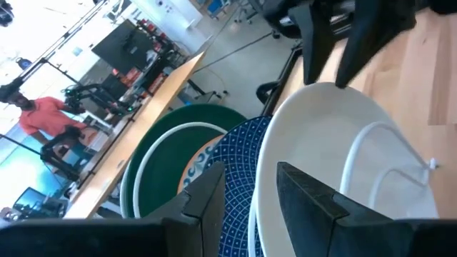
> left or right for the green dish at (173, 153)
left
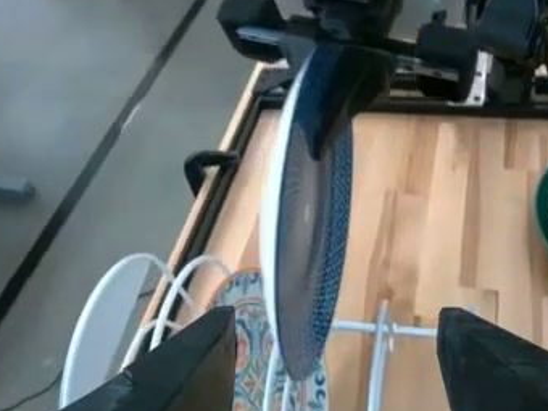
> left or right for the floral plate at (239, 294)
left
